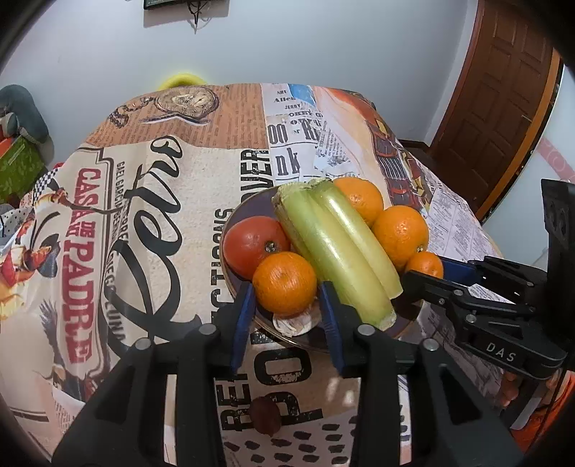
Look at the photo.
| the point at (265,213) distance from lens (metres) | 0.22 |
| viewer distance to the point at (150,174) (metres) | 0.21 |
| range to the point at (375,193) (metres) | 0.20 |
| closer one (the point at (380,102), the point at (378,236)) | point at (378,236) |
